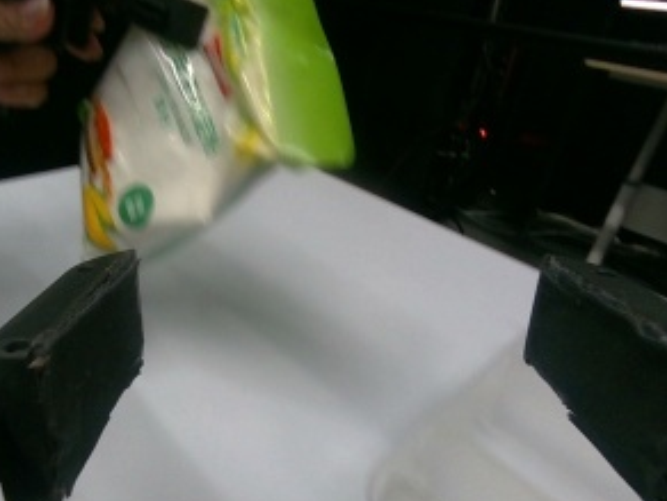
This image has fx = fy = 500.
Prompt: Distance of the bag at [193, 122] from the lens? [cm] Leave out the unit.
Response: 25.9

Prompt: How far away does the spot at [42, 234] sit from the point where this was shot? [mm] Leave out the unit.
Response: 456

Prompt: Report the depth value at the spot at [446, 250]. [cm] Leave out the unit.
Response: 54.2

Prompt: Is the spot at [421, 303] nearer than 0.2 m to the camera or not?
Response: nope

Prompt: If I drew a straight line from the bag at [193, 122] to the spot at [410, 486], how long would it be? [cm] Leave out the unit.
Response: 20.0

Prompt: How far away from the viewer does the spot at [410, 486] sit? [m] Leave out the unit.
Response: 0.186

